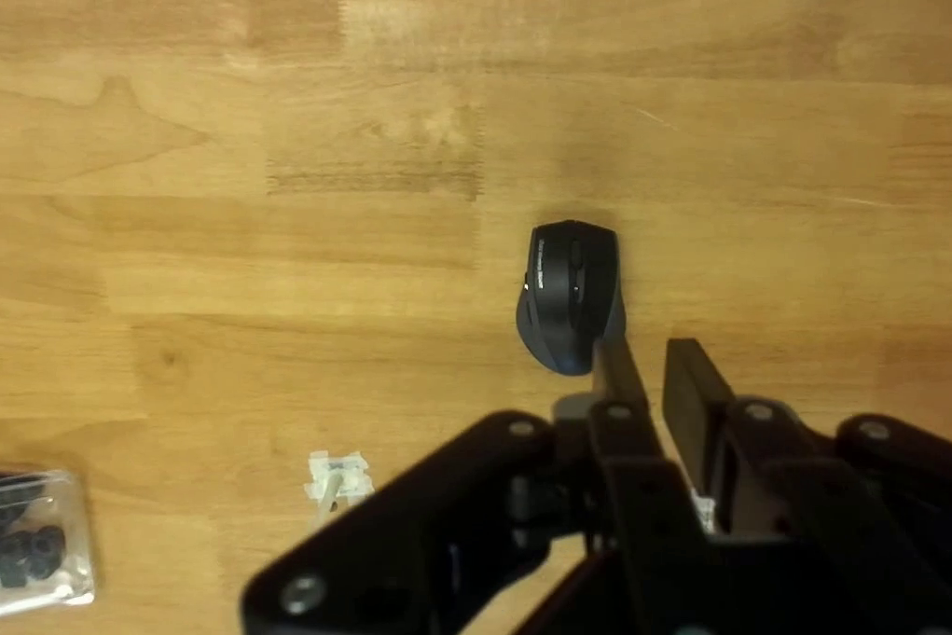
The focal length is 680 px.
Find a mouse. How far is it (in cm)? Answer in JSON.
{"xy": [572, 302], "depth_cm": 41.8}
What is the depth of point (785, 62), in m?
0.413
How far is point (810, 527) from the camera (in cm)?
9.0
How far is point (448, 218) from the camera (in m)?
0.440
